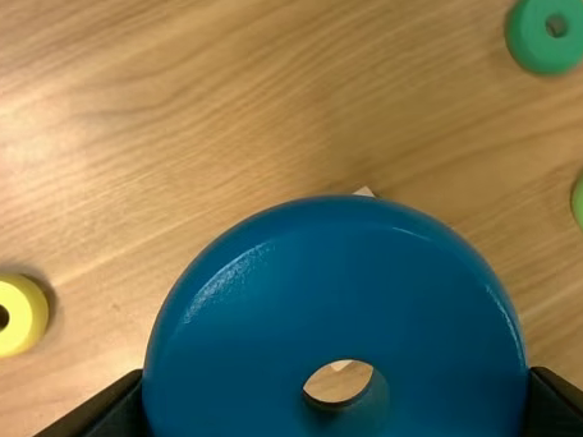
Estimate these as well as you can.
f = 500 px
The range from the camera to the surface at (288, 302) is 7.7 cm.
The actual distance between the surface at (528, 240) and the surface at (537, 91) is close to 10.4 cm.
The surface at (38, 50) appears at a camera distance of 32.1 cm.
